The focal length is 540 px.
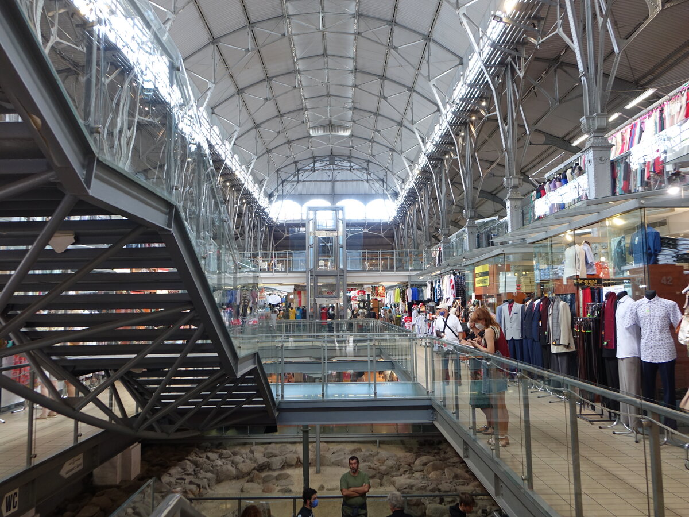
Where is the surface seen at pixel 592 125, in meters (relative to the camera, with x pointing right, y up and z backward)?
(4.55, 2.44, -9.89)

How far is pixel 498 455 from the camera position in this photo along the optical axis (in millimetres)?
5223

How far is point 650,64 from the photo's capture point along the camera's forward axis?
54.2ft

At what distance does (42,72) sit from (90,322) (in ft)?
11.4

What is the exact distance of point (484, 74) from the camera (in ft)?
52.4

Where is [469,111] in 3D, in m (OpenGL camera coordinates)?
(4.33, 5.08, -18.66)

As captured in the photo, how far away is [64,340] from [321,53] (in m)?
23.9

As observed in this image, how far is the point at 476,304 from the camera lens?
45.0 ft

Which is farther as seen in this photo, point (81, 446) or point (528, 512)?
point (81, 446)

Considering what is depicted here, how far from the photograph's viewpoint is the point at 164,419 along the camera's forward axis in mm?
9391

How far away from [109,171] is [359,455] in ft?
37.6

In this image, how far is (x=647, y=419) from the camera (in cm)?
279

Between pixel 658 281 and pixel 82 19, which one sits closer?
pixel 82 19

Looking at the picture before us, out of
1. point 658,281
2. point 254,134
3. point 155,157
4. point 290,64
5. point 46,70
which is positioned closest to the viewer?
point 46,70

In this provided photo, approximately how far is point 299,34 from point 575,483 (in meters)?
22.5

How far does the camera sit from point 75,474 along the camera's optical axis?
754 cm

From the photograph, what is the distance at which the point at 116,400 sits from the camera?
827 centimetres

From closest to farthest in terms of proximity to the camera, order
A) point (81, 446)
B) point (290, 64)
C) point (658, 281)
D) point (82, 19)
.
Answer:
point (82, 19) → point (658, 281) → point (81, 446) → point (290, 64)

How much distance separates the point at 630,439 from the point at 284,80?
88.6 feet

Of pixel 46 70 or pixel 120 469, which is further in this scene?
pixel 120 469

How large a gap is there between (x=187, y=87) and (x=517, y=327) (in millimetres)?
7172

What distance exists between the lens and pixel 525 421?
14.8 ft

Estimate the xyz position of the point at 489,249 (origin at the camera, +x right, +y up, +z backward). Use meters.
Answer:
(3.75, 0.25, -13.94)
